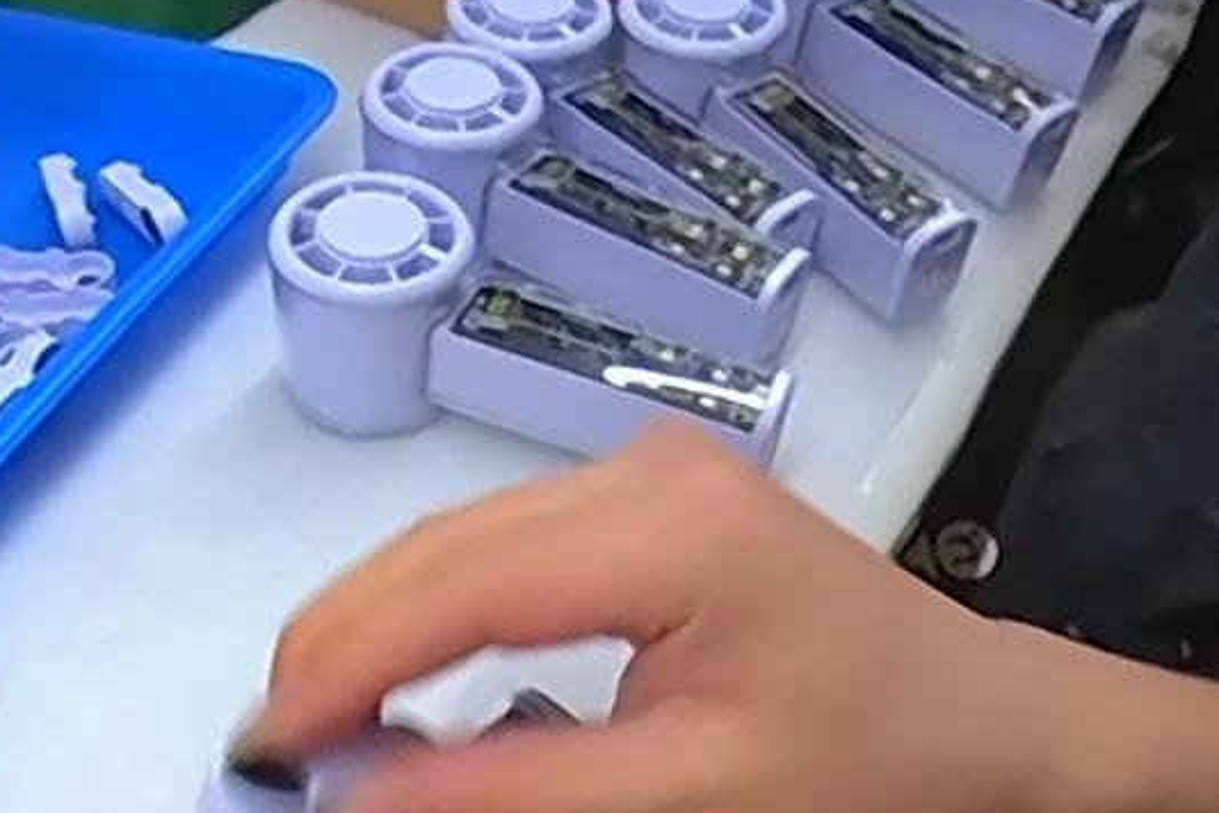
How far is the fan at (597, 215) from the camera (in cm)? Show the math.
Opposite edges: (371, 79), (785, 348)
True span ≈ 16.0 cm
Apparent span = sqrt((785 - 371)^2 + (348 - 79)^2) = 494 px
Focal length ≈ 1390 px
Depth = focal length * true span / apparent span = 1390 * 16.0 / 494 = 45.0 cm
